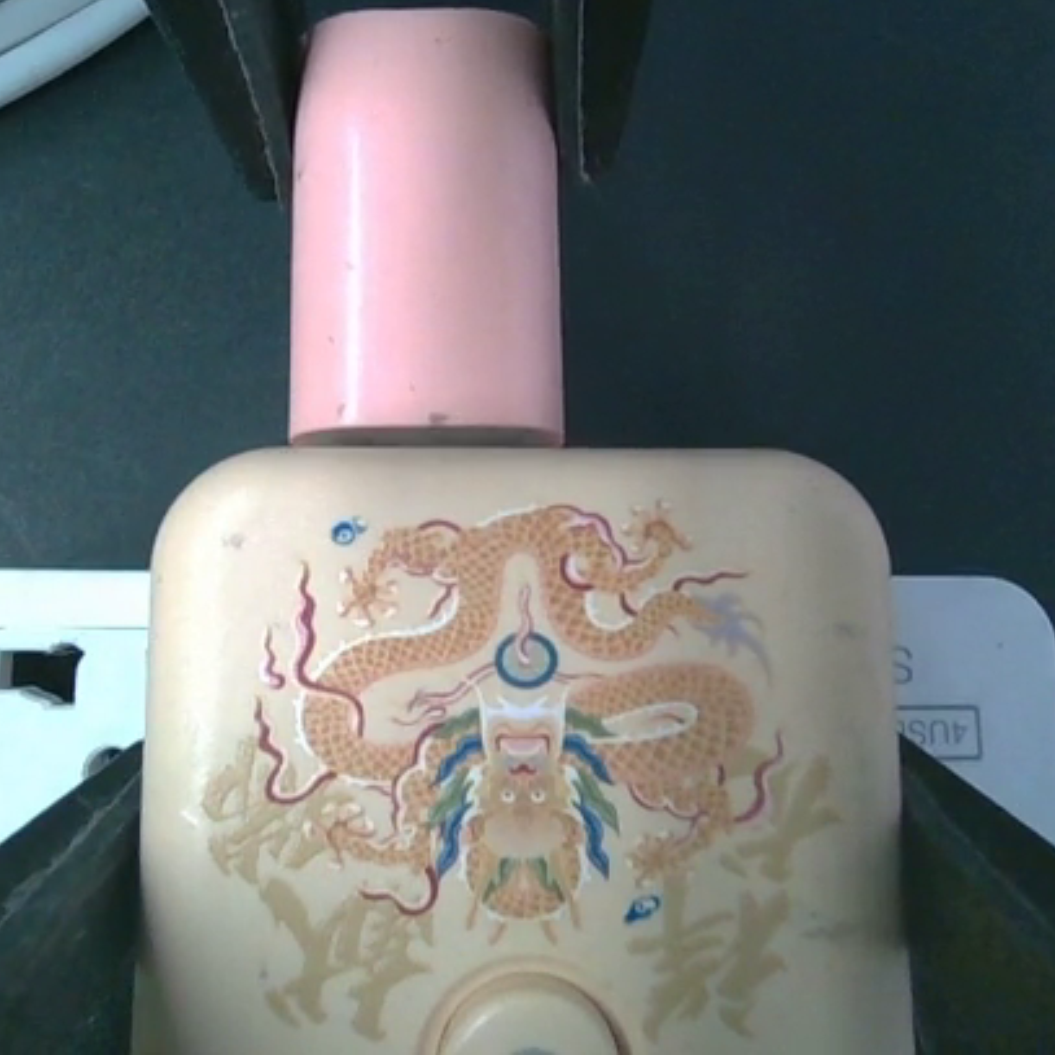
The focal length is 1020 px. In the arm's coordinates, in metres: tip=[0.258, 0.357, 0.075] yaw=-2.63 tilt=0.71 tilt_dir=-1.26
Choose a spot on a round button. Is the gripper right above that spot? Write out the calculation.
Round button: pixel (535, 1014)
Where the gripper would land: (516, 789)
Gap right in the picture ≈ -0.003 m
Gap up in the picture ≈ -0.013 m
Picture right, in the arm's axes = (cos(yaw), sin(yaw)) = (cos(-2.63), sin(-2.63)) = (-0.872, -0.490)
Picture up, in the arm's axes = (-sin(yaw), cos(yaw)) = (0.490, -0.872)
Move = gap right * picture right + gap up * picture up = -0.003 * (-0.872, -0.490) + (-0.013) * (0.490, -0.872) = (-0.004, 0.013) m
Goal = tip + move = (0.258, 0.357) + (-0.004, 0.013) = (0.254, 0.370) m
Length of the move = sqrt((-0.004)^2 + 0.013^2) = 0.014 m
Lined up (within 0.02 m)? 0.014 < 0.02, so yes
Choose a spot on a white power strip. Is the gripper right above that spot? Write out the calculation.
White power strip: pixel (6, 685)
Where the gripper would land: (516, 789)
Gap right in the picture ≈ -0.060 m
Gap up in the picture ≈ 0.010 m
Picture right, in the arm's axes = (cos(yaw), sin(yaw)) = (cos(-2.63), sin(-2.63)) = (-0.872, -0.490)
Picture up, in the arm's axes = (-sin(yaw), cos(yaw)) = (0.490, -0.872)
Move = gap right * picture right + gap up * picture up = -0.060 * (-0.872, -0.490) + 0.010 * (0.490, -0.872) = (0.057, 0.021) m
Goal = tip + move = (0.258, 0.357) + (0.057, 0.021) = (0.315, 0.378) m
Length of the move = sqrt(0.057^2 + 0.021^2) = 0.061 m
Lined up (within 0.02 m)? 0.061 >= 0.02, so no
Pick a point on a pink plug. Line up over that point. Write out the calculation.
Pink plug: pixel (426, 265)
Where the gripper would land: (516, 789)
Gap right in the picture ≈ -0.010 m
Gap up in the picture ≈ 0.047 m
Picture right, in the arm's axes = (cos(yaw), sin(yaw)) = (cos(-2.63), sin(-2.63)) = (-0.872, -0.490)
Picture up, in the arm's axes = (-sin(yaw), cos(yaw)) = (0.490, -0.872)
Move = gap right * picture right + gap up * picture up = -0.010 * (-0.872, -0.490) + 0.047 * (0.490, -0.872) = (0.032, -0.036) m
Goal = tip + move = (0.258, 0.357) + (0.032, -0.036) = (0.290, 0.321) m
Length of the move = sqrt(0.032^2 + (-0.036)^2) = 0.048 m
Lined up before moving (within 0.02 m)? 0.048 >= 0.02, so no
